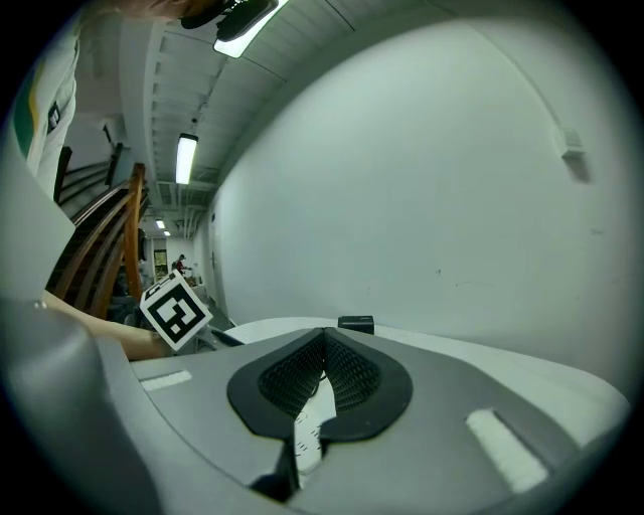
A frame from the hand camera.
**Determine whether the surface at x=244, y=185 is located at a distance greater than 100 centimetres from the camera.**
Yes

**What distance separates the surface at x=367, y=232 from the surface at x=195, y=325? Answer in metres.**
0.537

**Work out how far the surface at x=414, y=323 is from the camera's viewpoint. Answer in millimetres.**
440

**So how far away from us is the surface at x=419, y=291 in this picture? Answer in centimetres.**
43.1

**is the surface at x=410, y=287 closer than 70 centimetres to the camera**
Yes

